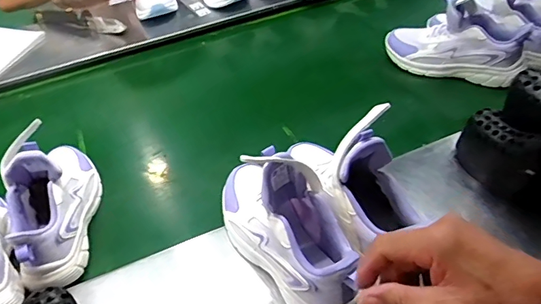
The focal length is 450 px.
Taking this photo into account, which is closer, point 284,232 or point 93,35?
point 284,232

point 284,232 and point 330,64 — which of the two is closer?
point 284,232

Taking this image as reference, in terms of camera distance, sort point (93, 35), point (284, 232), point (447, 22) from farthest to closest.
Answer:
1. point (93, 35)
2. point (447, 22)
3. point (284, 232)

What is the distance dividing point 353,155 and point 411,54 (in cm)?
45.3

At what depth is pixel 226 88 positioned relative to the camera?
34.40 inches

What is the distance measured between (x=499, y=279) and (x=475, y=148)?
34.6 cm

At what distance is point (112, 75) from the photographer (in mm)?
944

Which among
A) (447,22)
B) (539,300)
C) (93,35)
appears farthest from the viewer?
(93,35)

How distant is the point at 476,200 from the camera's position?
61.8cm

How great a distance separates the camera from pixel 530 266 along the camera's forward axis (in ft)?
1.030

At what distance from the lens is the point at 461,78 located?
84.0 cm

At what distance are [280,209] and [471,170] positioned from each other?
0.296m

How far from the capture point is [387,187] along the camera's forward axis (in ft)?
1.780

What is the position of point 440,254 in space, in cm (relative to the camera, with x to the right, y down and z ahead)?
(11.6, 6.9, 31.5)

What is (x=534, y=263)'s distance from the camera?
0.317 metres

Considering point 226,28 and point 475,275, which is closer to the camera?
point 475,275

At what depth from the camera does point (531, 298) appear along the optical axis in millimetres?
292

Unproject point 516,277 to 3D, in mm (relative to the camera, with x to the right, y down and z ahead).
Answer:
(158, 81, 301)

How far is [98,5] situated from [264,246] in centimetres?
106.4

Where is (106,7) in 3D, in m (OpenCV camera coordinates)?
(-0.478, -0.420, 1.287)

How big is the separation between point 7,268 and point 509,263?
54.0 cm

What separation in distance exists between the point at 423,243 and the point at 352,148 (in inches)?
7.60

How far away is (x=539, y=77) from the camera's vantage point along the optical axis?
1.958 feet
